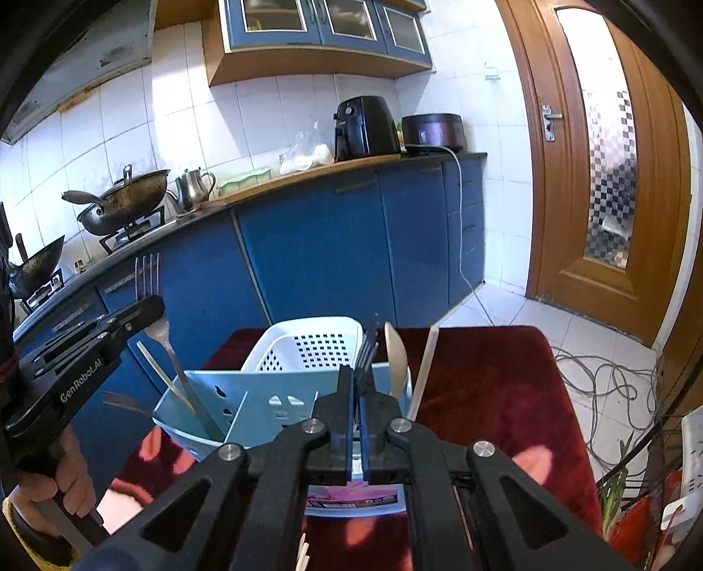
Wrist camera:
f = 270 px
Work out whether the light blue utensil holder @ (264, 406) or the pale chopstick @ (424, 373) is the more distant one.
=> light blue utensil holder
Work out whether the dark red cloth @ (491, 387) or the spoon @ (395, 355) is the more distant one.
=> dark red cloth
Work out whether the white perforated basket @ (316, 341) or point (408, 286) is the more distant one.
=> point (408, 286)
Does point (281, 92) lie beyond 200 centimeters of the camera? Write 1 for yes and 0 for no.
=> 0
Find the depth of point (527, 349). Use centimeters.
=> 32.3
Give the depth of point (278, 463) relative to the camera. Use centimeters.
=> 6.2
